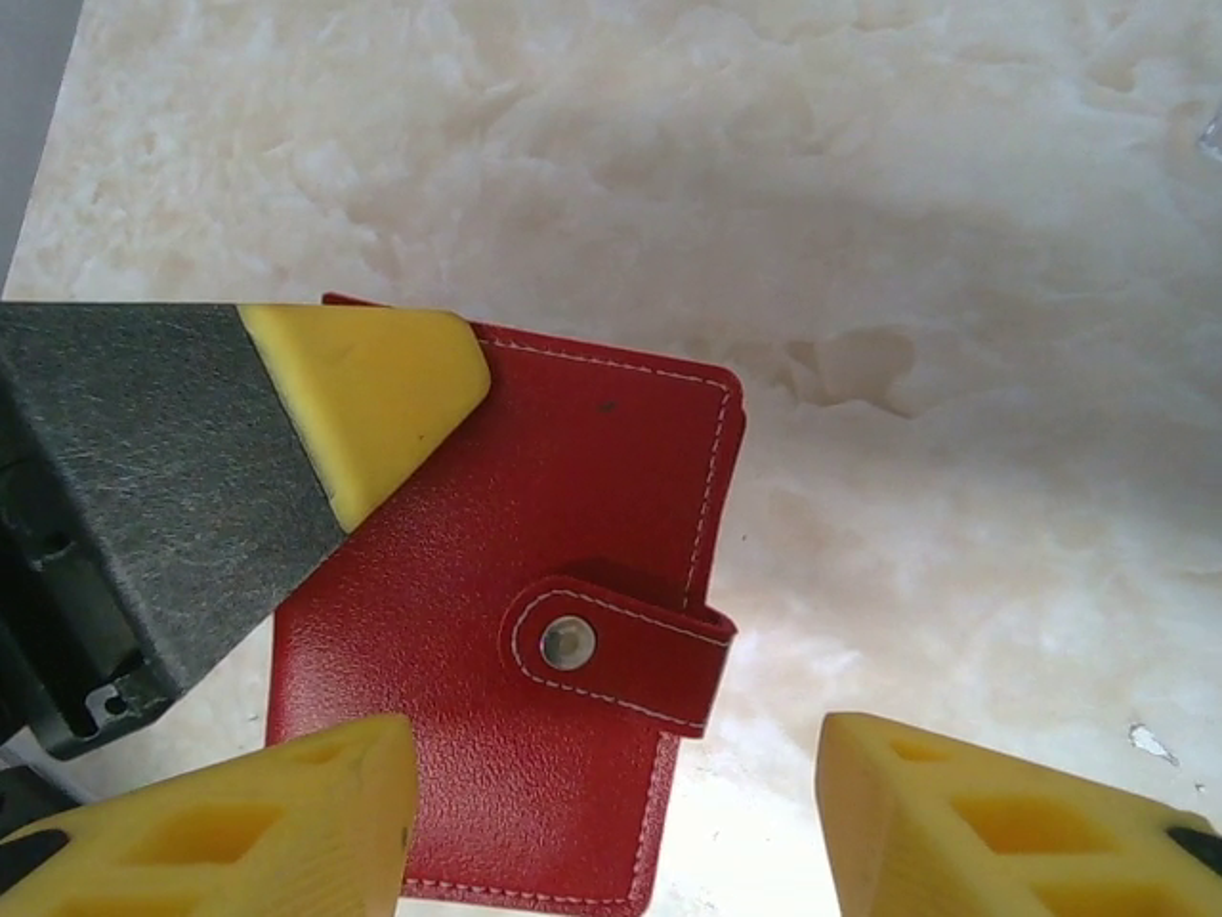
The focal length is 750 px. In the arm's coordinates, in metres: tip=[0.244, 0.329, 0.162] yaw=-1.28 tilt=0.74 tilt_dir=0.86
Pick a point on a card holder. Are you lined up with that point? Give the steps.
Card holder: at (554, 516)
Spot straight below the gripper: (726, 701)
Gap right in the image ≈ -0.027 m
Gap up in the image ≈ 0.033 m
Image right, in the arm's axes = (cos(yaw), sin(yaw)) = (cos(-1.28), sin(-1.28)) = (0.287, -0.958)
Image up, in the arm's axes = (-sin(yaw), cos(yaw)) = (0.958, 0.287)
Move = gap right × image right + gap up × image up = -0.027 × (0.287, -0.958) + 0.033 × (0.958, 0.287) = (0.024, 0.035) m
Goal = tip + move = (0.244, 0.329) + (0.024, 0.035) = (0.268, 0.364) m
Distance to move = √(0.024² + 0.035²) = 0.042 m
Lined up (within 0.02 m)? 0.042 ≥ 0.02, so no
